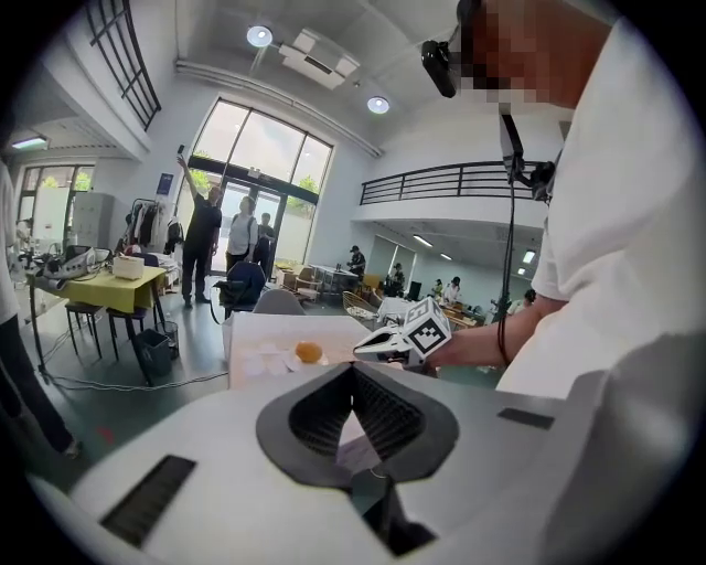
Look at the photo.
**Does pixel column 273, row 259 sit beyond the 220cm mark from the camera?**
Yes

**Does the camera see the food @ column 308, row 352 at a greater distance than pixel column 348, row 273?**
No

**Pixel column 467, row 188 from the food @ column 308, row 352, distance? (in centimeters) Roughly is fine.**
Somewhere around 390cm.

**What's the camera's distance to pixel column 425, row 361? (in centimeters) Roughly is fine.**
About 29cm.

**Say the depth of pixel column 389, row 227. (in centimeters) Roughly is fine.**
It's 585cm away.

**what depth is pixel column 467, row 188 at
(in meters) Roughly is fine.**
The depth is 2.70m.

